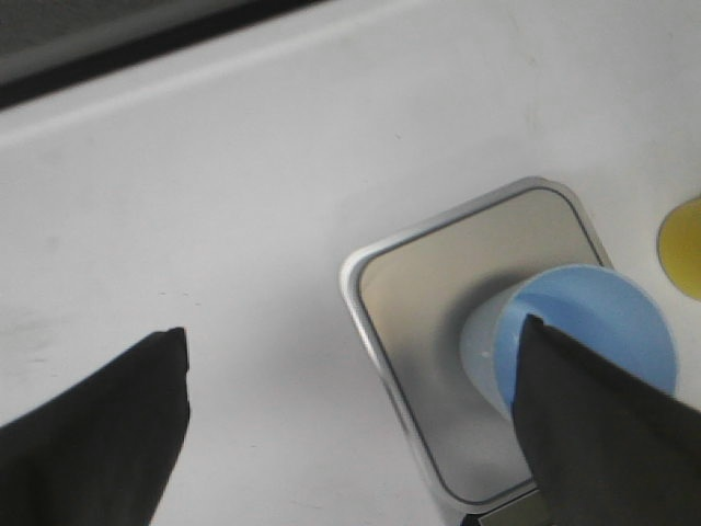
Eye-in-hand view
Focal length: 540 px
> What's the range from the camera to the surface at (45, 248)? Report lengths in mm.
312
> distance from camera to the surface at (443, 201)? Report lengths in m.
0.332
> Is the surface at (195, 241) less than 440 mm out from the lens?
Yep.
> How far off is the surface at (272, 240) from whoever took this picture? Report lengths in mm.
323
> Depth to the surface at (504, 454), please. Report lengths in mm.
279
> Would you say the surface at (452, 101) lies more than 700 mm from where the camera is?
Nope.
